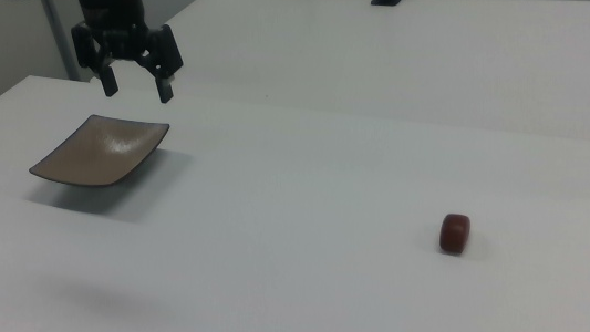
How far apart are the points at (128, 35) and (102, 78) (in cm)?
9.3
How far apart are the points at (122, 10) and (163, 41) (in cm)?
6.1
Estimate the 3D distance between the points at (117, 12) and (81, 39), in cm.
9.8
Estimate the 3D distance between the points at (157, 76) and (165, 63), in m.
0.027
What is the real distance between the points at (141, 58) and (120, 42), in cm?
3.2
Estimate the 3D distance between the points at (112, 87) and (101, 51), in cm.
7.0
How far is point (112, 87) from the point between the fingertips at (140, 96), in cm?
4.5
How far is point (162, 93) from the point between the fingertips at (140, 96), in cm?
5.2
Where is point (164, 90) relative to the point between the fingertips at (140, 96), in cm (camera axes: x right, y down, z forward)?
3.8, -0.6, -3.8
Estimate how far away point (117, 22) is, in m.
0.815
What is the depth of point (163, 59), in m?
0.836
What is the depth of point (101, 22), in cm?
81.5
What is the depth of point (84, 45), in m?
0.890
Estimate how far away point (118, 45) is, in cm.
84.7
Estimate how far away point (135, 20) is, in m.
0.827
